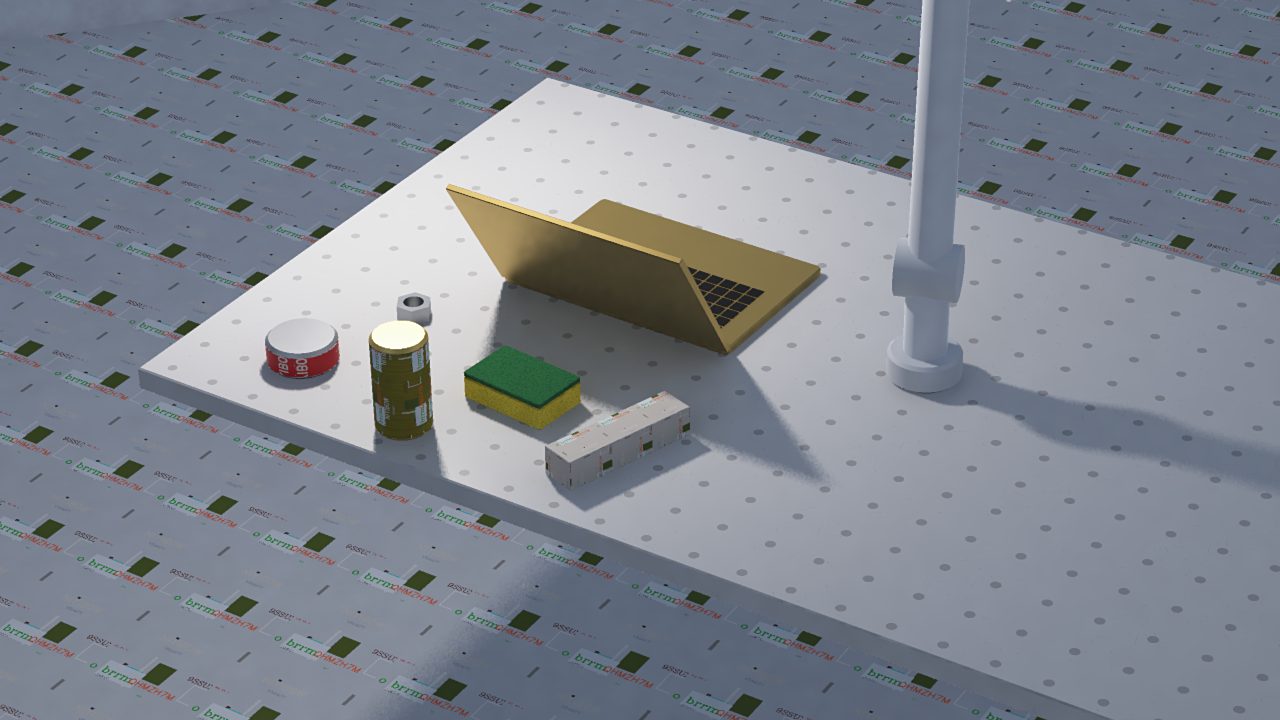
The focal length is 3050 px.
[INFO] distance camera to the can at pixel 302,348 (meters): 3.5
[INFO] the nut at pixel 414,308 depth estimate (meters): 3.6
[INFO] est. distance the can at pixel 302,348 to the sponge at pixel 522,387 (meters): 0.3
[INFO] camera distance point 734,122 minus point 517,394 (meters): 2.4
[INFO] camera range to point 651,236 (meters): 3.8
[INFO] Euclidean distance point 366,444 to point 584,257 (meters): 0.3
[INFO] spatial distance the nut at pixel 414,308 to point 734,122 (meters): 2.3
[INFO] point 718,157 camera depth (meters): 4.0
